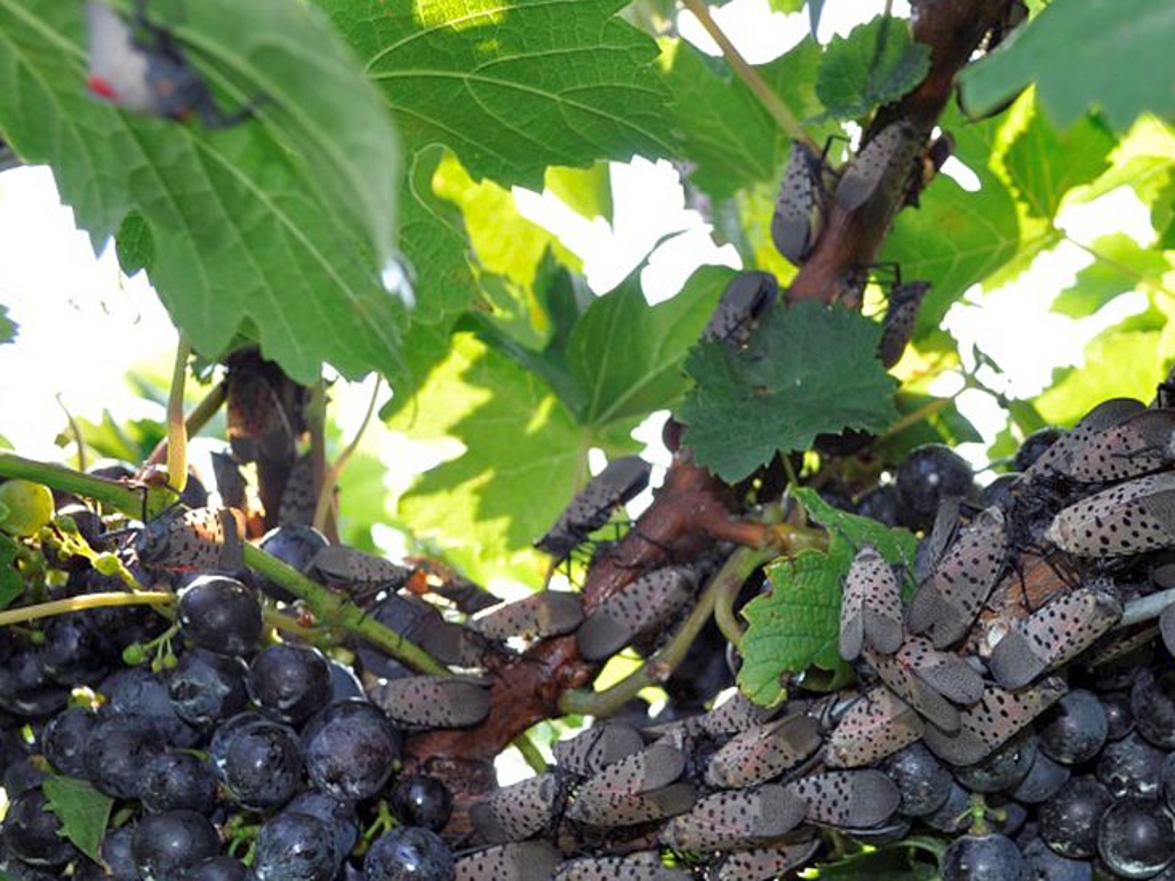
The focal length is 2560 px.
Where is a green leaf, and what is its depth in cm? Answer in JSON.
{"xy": [784, 389], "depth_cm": 38.9}
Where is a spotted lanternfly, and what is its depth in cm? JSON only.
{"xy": [1138, 515], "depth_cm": 31.8}
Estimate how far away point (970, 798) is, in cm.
35.6
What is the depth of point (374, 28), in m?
0.374
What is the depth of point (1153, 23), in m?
0.263
